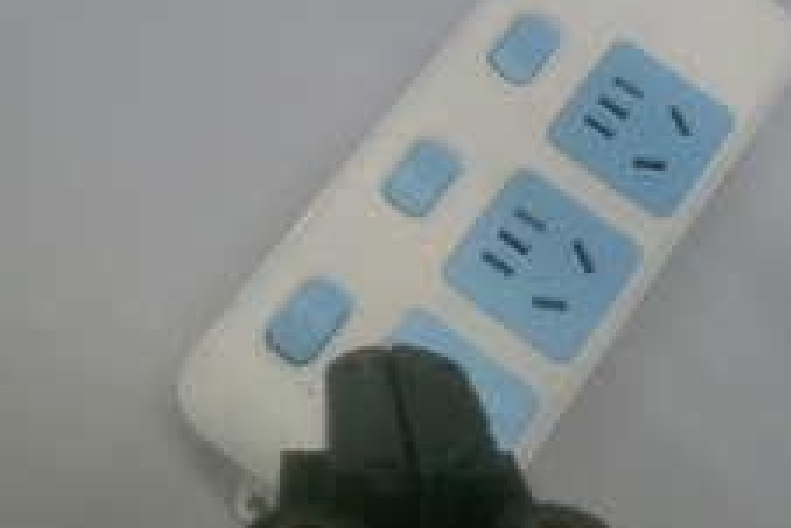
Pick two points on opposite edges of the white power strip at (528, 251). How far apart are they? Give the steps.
Actual size ≈ 7.0 cm
Opposite edges: (380, 130), (620, 327)
Apparent size = √((620 − 380)² + (327 − 130)²) = 310 px
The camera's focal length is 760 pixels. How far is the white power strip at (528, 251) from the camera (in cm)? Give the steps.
Depth = focal length × actual size ÷ apparent size = 760 × 7.0 ÷ 310 = 17.2 cm
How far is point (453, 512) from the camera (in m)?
0.082
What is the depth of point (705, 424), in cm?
19.4
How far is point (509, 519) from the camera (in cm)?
7.5
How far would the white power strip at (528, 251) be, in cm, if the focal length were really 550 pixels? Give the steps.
Depth = focal length × actual size ÷ apparent size = 550 × 7.0 ÷ 310 = 12.4 cm
